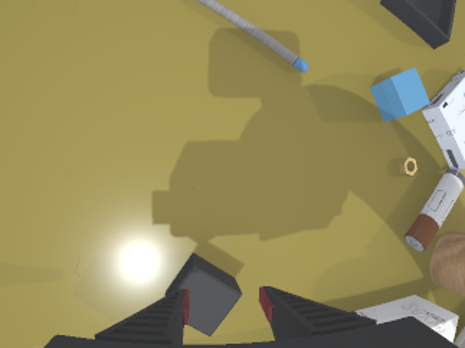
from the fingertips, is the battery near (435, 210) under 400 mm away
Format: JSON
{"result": true}
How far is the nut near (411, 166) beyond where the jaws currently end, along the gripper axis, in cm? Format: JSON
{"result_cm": 6.5}
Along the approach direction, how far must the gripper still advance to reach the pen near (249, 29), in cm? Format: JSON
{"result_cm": 5.7}
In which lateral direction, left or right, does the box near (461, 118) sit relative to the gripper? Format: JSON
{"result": "right"}
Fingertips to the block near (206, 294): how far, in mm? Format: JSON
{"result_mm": 29}
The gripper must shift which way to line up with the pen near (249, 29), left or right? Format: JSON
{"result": "right"}
